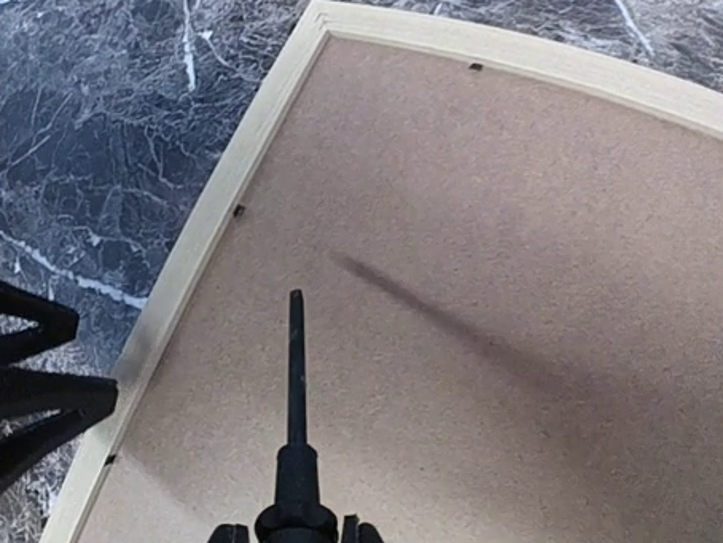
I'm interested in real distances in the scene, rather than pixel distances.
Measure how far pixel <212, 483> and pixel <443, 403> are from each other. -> Around 9.5 centimeters, point to point.
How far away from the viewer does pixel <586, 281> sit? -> Estimated at 17.9 centimeters.
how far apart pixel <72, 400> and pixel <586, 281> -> About 18.1 centimeters.
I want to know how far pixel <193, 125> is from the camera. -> 27.9 centimeters.
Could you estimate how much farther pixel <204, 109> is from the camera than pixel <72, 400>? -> By about 11.6 centimeters.
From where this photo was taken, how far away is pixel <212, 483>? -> Looks like 19.7 centimeters.
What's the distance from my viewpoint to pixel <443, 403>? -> 18.2 centimeters or so.
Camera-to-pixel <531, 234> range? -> It's roughly 18.9 centimeters from the lens.
